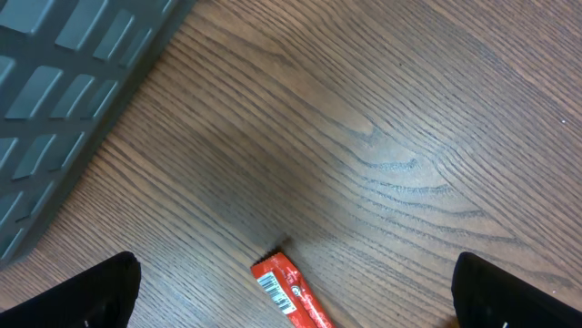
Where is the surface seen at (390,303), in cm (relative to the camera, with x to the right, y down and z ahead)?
(7.6, 10.8, 22.8)

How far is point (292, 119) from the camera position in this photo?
0.717ft

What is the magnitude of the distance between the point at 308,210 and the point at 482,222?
0.13 m

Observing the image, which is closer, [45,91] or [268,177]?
[45,91]

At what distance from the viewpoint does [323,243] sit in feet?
0.74

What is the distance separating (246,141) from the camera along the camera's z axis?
0.725 feet

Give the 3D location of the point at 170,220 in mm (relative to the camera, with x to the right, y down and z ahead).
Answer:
(-95, 43, 228)

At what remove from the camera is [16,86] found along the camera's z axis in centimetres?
11.8

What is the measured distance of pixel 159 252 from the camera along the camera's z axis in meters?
0.23

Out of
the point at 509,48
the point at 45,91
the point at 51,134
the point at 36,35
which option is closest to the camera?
the point at 36,35

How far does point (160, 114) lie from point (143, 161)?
0.04 metres

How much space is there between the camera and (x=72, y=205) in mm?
229

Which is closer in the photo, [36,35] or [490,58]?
[36,35]

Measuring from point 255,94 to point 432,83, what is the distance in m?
0.13

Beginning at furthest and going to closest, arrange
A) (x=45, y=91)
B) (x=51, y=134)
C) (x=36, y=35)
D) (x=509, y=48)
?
(x=509, y=48) → (x=51, y=134) → (x=45, y=91) → (x=36, y=35)

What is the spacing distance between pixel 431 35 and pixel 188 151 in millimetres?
197

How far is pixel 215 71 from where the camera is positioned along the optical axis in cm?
21.7

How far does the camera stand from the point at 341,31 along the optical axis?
8.34 inches

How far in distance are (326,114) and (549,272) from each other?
20.7 cm

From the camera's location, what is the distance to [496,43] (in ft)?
0.69

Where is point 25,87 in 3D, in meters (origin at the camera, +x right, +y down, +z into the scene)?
(-0.112, -0.032, 0.122)

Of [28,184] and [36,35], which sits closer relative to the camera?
[36,35]

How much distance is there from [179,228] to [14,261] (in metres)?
0.12
